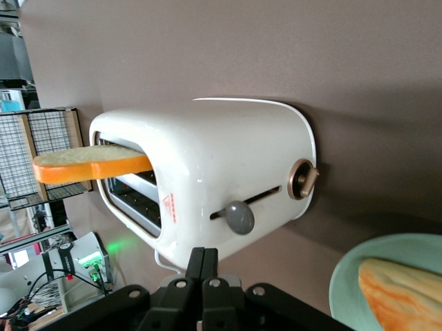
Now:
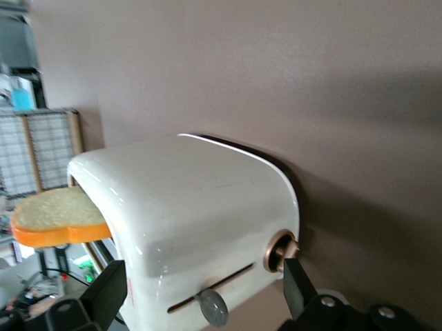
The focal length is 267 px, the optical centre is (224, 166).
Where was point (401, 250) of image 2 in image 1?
[413, 160]
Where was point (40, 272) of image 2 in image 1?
[46, 273]
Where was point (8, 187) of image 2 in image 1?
[8, 189]
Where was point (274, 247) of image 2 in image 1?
[296, 174]
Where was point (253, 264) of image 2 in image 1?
[279, 187]
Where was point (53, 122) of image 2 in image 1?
[52, 121]
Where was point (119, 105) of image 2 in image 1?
[122, 92]
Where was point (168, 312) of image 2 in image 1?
[211, 218]
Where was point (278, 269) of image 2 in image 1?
[302, 195]
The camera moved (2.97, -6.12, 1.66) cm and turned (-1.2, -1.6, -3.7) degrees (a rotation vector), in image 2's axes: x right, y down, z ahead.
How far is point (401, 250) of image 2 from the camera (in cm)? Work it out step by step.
Match in image 1: (413, 160)
Lens distortion: small
Without the rotation = (413, 160) rotated by (1.2, 1.6, 3.7) degrees = (425, 167)
Shift in y = 167 - 250 = -83 px
Pixels from centre = 167 - 166 = 1 px
Depth = (focal length · move down - pixels from centre · move ahead) / shift = (267 · (-6.12) - 1 · 1.66) / (-83) = (-1634.04 - 1.66) / (-83) = -1635.7 / (-83) = 19.7 cm
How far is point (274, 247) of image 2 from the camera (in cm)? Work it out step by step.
Match in image 1: (296, 174)
Lens distortion: small
Without the rotation = (296, 174) rotated by (1.2, 1.6, 3.7) degrees = (304, 173)
Shift in y = 173 - 247 = -74 px
Pixels from centre = 173 - 166 = 7 px
Depth = (focal length · move down - pixels from centre · move ahead) / shift = (267 · (-6.12) - 7 · 1.66) / (-74) = (-1634.04 - 11.62) / (-74) = -1645.66 / (-74) = 22.2 cm
